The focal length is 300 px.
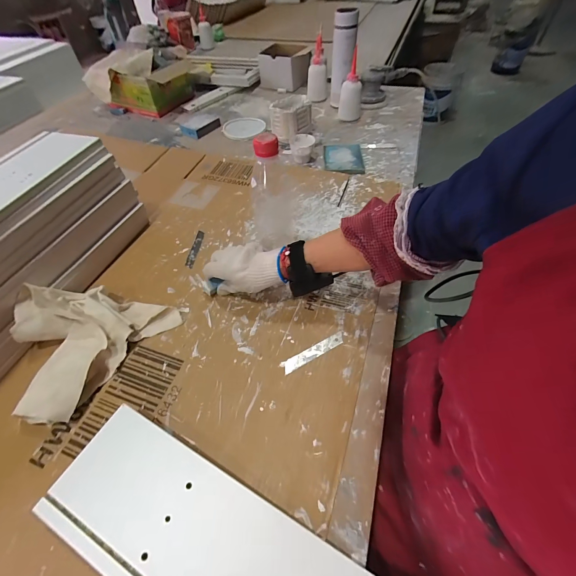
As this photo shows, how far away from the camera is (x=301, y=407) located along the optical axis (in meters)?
0.38

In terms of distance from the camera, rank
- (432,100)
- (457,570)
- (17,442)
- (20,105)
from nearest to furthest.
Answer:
(457,570), (17,442), (20,105), (432,100)

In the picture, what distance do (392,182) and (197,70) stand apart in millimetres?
930

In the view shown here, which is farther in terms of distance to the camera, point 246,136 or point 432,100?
point 432,100

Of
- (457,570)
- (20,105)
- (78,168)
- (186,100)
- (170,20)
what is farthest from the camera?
(20,105)

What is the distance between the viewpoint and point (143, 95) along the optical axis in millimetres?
904

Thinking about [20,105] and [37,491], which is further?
[20,105]

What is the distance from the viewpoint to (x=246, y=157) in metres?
0.79

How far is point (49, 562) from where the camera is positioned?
301mm

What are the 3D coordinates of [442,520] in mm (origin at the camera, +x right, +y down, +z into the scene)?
(155, 234, 298)

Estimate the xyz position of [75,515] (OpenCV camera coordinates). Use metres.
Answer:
(-0.213, 0.227, 0.297)

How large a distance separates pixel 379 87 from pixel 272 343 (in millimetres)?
925

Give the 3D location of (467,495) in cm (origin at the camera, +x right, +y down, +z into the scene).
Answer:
(17.0, 19.7, 28.1)

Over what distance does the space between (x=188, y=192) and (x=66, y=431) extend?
52.1cm

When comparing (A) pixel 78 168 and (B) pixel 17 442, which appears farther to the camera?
(A) pixel 78 168

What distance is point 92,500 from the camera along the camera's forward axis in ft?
1.00

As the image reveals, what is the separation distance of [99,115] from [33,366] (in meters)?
0.88

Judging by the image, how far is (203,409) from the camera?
0.39 metres

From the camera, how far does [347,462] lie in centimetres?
34.6

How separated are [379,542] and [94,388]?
421 millimetres

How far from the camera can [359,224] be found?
369 mm

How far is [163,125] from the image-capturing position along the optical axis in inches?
36.48

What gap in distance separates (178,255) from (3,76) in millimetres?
1591
